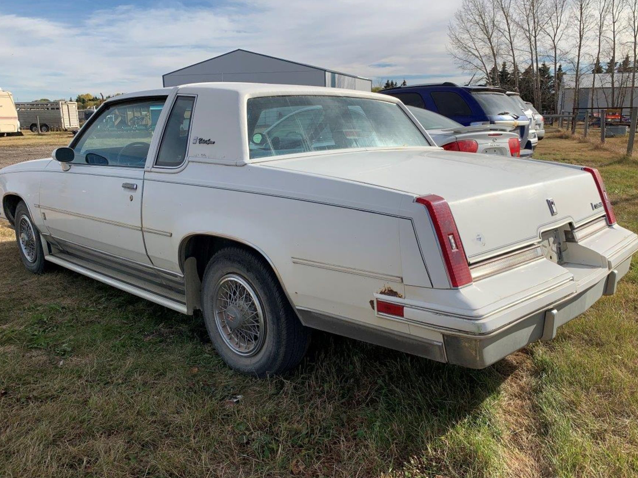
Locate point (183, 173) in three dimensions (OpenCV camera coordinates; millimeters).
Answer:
(-788, -384, 3176)

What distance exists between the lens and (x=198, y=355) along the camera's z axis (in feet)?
11.2

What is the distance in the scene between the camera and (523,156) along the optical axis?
1000 cm

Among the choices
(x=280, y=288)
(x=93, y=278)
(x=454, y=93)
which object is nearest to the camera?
(x=280, y=288)

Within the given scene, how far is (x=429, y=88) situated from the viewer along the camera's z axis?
32.9 ft

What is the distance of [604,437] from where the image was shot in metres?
2.46

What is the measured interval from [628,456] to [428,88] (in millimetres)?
8582

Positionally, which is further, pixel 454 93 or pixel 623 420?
pixel 454 93

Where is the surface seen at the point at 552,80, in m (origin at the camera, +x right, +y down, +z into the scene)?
(25.37, -17.28, 58.73)

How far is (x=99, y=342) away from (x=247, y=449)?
5.09 ft

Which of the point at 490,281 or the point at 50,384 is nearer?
the point at 490,281

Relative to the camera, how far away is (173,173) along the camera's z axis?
10.6 feet

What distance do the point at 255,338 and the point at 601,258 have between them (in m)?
1.92

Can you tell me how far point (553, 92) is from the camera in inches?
2256

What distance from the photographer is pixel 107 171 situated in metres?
3.79

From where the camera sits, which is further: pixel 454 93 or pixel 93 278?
pixel 454 93

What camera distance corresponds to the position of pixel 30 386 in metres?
3.01

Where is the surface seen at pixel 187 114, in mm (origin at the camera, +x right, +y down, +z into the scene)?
(-808, -767, 3350)

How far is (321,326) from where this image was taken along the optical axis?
2630mm

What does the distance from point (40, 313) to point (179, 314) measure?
1.01 meters

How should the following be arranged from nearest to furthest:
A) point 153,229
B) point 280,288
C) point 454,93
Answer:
point 280,288 < point 153,229 < point 454,93

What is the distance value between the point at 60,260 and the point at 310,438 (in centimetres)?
303

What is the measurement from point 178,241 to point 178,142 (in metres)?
0.63
